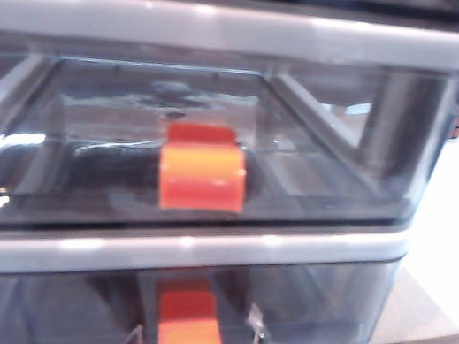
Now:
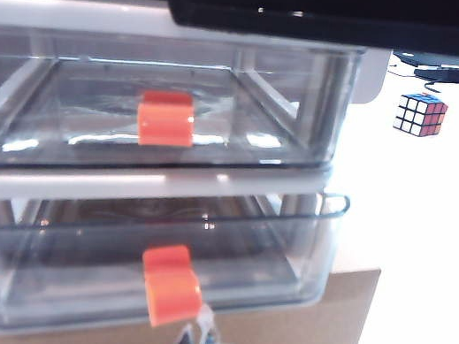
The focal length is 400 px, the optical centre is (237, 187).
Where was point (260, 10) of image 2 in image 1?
moved
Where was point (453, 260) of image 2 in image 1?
out of view
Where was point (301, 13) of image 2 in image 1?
moved
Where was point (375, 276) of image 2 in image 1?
[455, 342]
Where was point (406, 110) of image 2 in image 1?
hidden
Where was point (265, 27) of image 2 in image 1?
moved
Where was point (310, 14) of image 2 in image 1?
moved
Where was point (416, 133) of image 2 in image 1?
hidden
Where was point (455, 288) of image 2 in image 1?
out of view
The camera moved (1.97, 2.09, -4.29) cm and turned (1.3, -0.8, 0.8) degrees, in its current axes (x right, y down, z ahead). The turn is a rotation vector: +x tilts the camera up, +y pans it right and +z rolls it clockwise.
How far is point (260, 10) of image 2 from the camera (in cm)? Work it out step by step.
In image 1: it moved, so can't triangulate
Depth ~ 10.1 cm
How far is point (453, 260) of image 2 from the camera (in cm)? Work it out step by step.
In image 1: out of view, so can't triangulate
Depth ~ 37.3 cm
